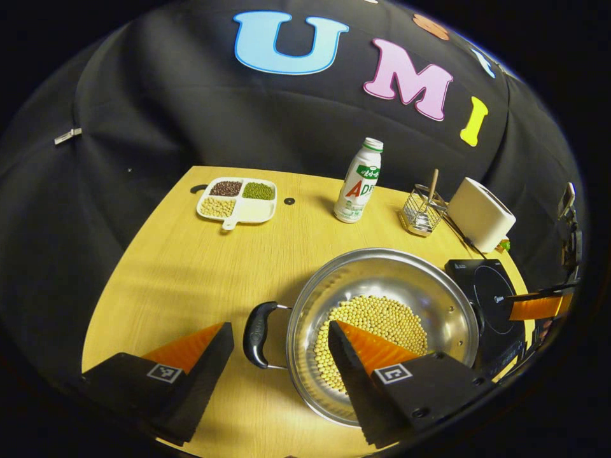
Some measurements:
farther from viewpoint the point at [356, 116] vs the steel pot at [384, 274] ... the point at [356, 116]
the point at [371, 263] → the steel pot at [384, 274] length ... 4.0 cm
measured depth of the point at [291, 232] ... 38.2 cm
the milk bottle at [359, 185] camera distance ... 37.8 cm
